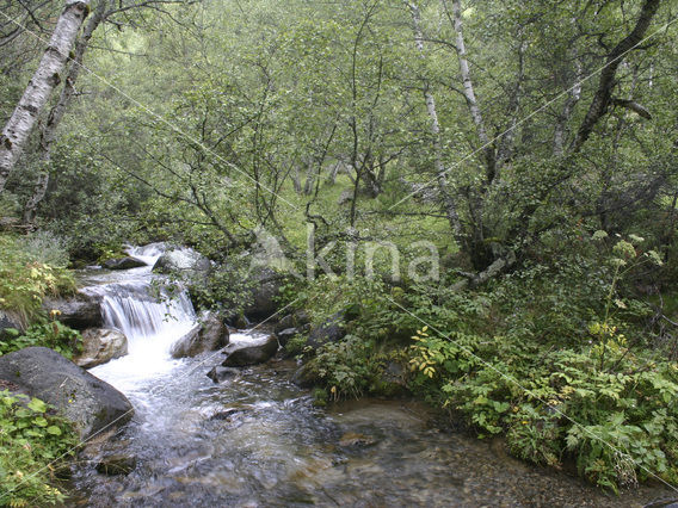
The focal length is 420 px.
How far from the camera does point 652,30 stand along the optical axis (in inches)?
313

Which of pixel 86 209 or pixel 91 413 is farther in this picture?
pixel 86 209

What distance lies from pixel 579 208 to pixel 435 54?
6.55m

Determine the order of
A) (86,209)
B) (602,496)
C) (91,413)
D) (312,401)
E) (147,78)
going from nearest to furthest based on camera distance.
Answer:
1. (602,496)
2. (91,413)
3. (312,401)
4. (86,209)
5. (147,78)

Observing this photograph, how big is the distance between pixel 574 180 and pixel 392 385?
5.57m

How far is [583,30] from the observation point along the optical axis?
8.25 meters

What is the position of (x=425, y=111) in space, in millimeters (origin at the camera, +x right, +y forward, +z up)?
(2649, 12775, 4362)

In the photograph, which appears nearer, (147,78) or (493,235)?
(493,235)

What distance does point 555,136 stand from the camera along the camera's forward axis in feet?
30.5

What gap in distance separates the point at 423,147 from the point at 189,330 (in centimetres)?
759

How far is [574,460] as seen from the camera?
16.1 feet

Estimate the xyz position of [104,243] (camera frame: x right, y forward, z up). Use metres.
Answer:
(-4.70, 8.45, 0.20)

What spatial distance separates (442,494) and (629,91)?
9.36m

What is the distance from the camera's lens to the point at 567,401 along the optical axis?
5.20 meters

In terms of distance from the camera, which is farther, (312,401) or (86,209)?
(86,209)

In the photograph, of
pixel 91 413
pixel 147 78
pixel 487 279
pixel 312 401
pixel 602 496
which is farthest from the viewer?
pixel 147 78

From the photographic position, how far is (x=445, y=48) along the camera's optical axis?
11872 mm

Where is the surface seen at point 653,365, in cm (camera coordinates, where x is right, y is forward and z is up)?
(406, 536, -144)

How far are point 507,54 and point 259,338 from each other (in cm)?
945

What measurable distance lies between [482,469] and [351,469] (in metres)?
1.63

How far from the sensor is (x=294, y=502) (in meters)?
4.77

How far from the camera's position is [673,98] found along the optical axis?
28.0ft

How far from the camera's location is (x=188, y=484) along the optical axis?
519 cm
